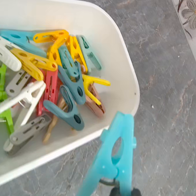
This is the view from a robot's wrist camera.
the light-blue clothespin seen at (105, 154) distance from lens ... 3.2 in
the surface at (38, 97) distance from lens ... 9.3 in
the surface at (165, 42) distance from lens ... 19.1 in
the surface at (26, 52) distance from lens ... 9.6 in
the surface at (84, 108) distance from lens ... 11.5 in
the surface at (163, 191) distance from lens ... 13.7 in
